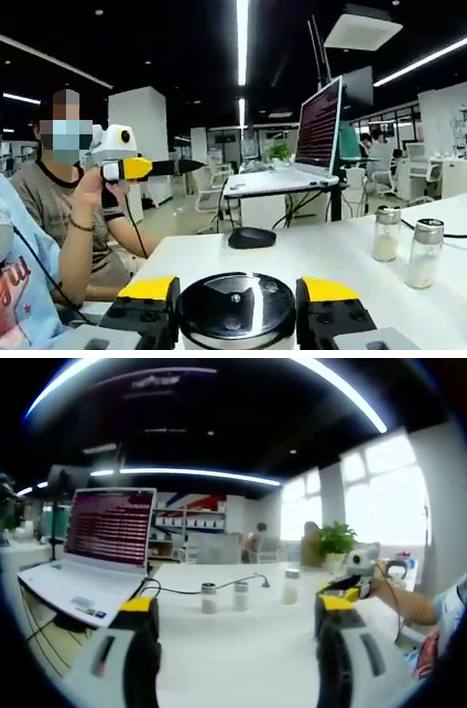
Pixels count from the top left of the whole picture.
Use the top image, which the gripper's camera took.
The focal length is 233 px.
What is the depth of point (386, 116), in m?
4.507
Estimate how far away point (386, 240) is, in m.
0.309
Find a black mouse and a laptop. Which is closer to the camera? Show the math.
Black mouse: at (250, 238), depth ≈ 45.9 cm
Laptop: at (318, 125), depth ≈ 60.6 cm
Comparison: 45.9 < 60.6
Closer to the camera: black mouse
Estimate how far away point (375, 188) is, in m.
2.237
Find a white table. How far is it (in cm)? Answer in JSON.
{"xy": [330, 252], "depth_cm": 39.3}
